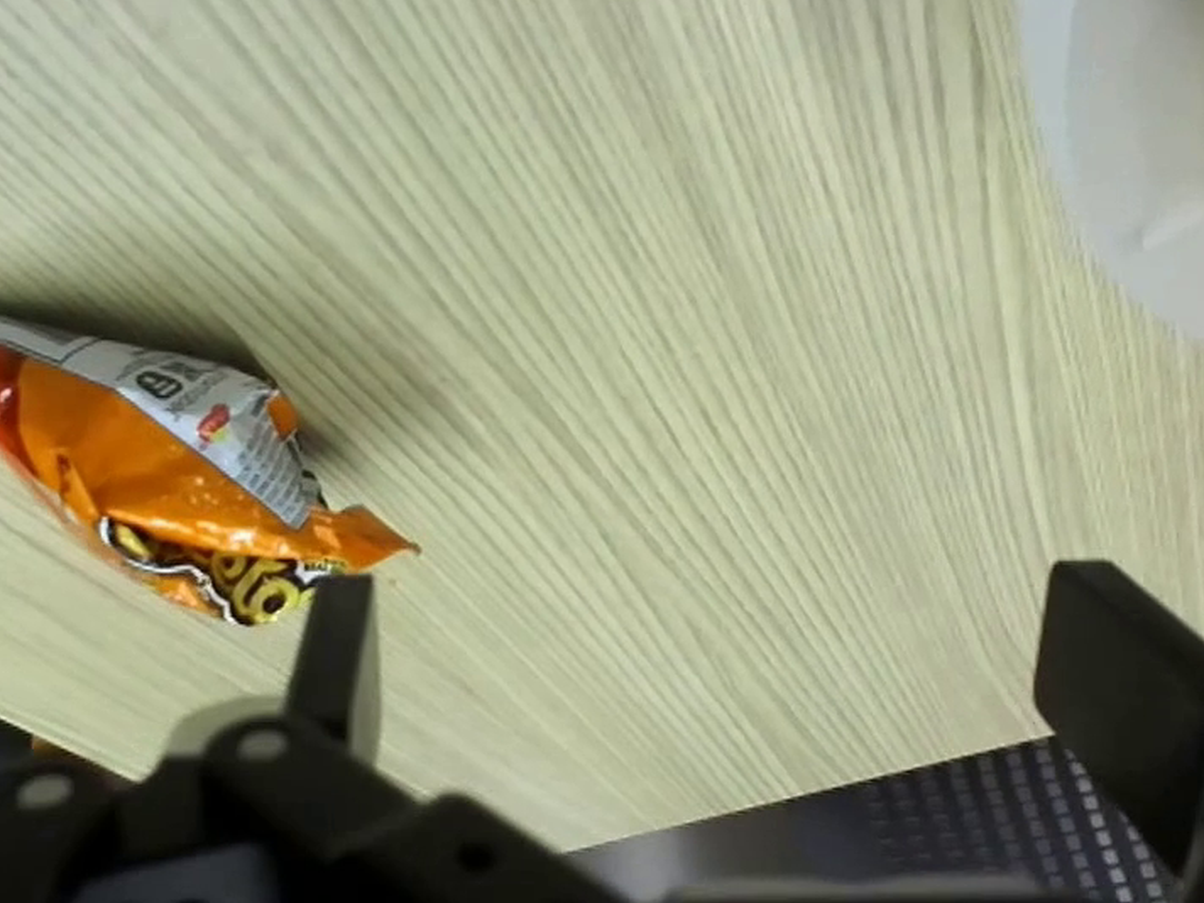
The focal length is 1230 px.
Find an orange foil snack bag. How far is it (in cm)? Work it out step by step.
Pixel: (139, 430)
Endpoints: (70, 521), (225, 365)
Apparent span = √((225 - 70)² + (521 - 365)²) = 220 px
True span ≈ 5.4 cm
Depth = focal length · true span / apparent span = 1230 · 5.4 / 220 = 30.2 cm
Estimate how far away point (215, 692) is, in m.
0.494
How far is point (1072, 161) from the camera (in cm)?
18.5
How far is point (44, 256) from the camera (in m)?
0.303
